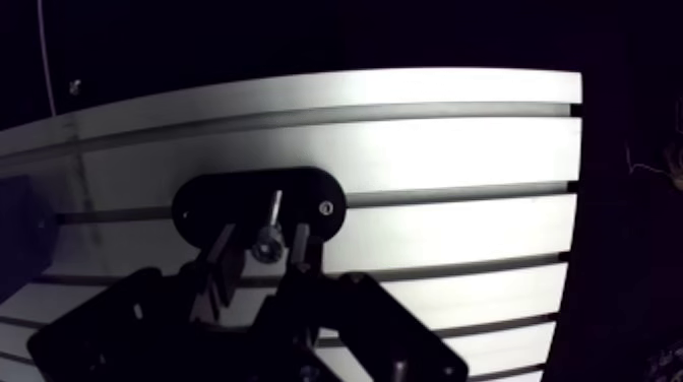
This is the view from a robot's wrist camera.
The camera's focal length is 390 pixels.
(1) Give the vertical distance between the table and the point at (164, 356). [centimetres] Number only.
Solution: 14.8
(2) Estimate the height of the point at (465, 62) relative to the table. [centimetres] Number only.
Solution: 0.0
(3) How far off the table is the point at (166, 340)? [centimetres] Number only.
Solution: 14.1
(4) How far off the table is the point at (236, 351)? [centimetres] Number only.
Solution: 14.2
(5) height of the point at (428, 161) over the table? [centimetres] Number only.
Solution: 0.0
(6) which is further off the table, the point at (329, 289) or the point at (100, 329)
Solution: point at (100, 329)
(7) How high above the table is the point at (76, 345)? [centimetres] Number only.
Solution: 14.2
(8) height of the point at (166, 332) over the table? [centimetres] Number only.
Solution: 13.8
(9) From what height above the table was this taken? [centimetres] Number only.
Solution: 21.7
